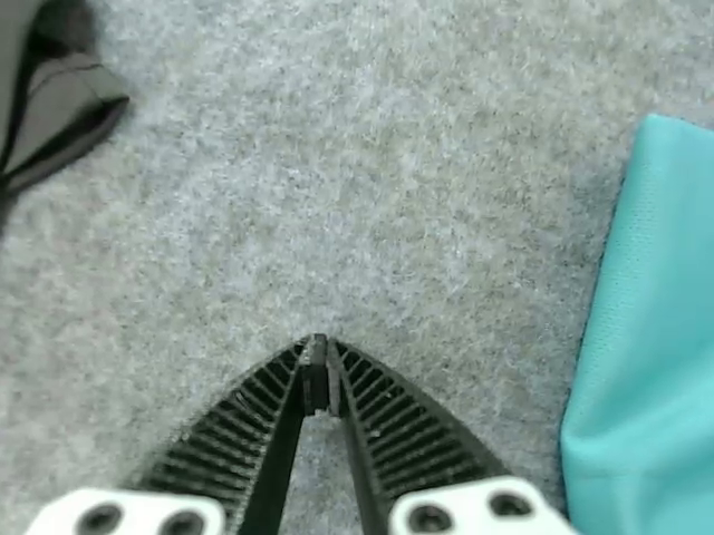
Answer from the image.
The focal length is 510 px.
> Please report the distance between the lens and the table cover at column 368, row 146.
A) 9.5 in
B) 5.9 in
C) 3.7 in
B
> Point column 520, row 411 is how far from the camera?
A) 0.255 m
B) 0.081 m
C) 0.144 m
C
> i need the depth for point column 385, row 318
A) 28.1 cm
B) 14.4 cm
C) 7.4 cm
B
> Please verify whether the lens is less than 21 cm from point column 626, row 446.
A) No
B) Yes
B
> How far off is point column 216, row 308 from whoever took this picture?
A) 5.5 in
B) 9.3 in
A
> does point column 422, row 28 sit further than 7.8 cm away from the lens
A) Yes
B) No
A
